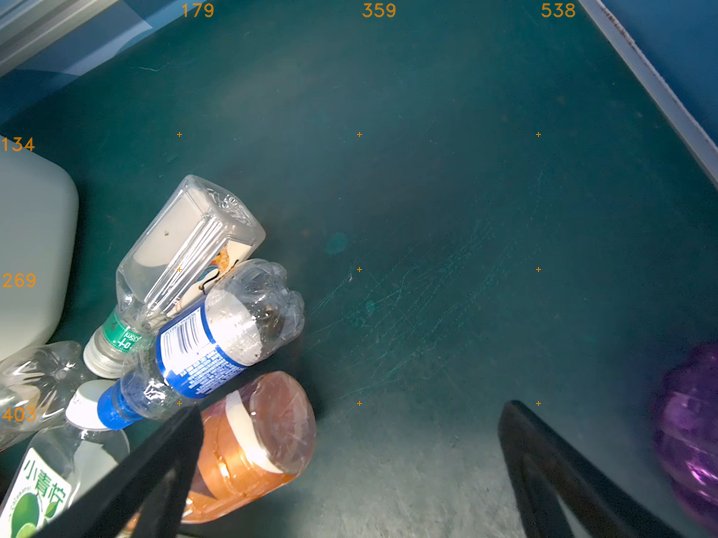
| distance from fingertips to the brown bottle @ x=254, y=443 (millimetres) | 90 |
